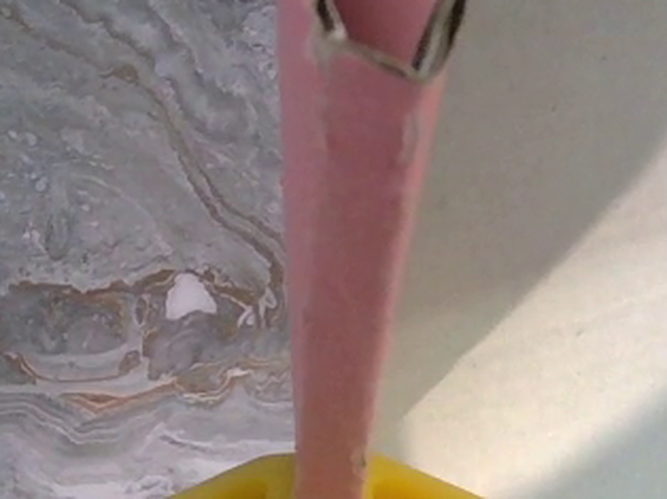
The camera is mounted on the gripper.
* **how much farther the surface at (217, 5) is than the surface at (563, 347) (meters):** 0.235
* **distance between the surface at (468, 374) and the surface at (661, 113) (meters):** 0.037
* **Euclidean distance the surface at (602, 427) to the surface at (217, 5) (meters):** 0.268
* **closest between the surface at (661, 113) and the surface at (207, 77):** surface at (661, 113)
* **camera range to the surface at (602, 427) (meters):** 0.123
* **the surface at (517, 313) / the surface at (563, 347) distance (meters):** 0.012
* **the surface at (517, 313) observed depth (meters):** 0.098
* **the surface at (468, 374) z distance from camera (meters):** 0.101
